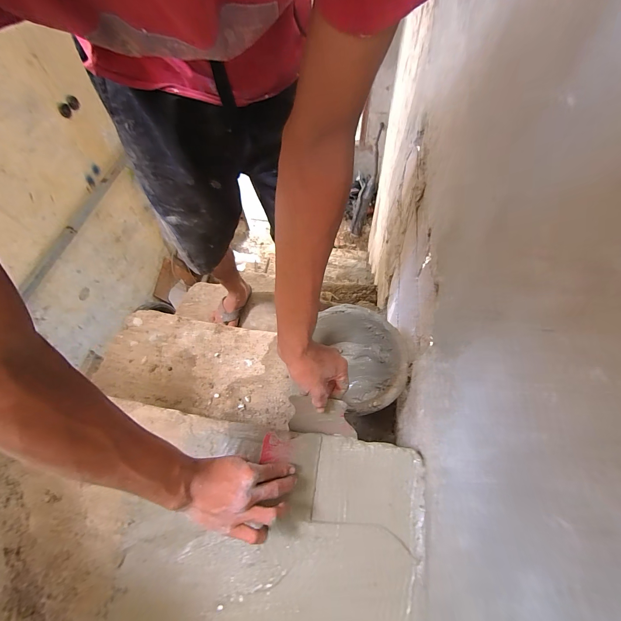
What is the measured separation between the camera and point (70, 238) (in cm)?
148.8

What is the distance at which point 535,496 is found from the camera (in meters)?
0.232

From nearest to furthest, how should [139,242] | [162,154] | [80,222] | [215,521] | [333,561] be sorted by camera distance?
1. [215,521]
2. [333,561]
3. [162,154]
4. [80,222]
5. [139,242]

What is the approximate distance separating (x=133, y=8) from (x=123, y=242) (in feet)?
6.791

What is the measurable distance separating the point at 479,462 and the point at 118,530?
536mm

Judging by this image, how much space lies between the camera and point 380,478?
482 mm

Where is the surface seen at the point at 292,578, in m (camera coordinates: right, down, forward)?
(-0.026, 0.388, 0.419)

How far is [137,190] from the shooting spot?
197.4 cm

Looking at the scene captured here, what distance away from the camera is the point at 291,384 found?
0.779 m

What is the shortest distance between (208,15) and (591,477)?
0.427 m

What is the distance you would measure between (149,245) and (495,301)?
2379 mm

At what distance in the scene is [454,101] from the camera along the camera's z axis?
25.44 inches

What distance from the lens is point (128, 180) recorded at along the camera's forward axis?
6.142 ft

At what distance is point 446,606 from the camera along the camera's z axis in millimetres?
346

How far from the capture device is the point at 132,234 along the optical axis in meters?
2.002

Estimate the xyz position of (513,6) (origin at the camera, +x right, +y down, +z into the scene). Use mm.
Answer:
(283, -423, 403)

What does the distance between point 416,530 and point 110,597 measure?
457mm

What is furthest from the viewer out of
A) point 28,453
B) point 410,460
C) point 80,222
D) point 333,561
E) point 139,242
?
point 139,242

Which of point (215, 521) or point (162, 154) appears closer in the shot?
point (215, 521)

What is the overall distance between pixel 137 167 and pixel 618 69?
0.668m

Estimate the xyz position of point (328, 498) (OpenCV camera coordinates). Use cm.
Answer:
(2.8, 30.3, 46.6)

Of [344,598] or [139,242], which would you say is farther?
[139,242]
